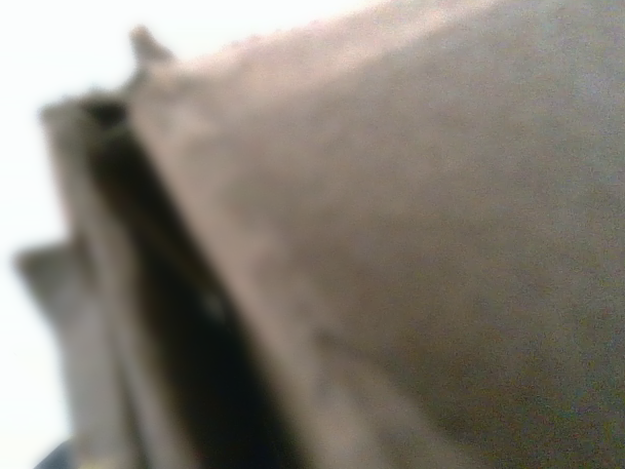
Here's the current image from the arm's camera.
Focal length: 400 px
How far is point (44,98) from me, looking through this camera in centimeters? 19.6
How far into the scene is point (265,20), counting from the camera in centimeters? 22.3
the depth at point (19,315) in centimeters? 16.4
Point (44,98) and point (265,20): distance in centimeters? 12.2
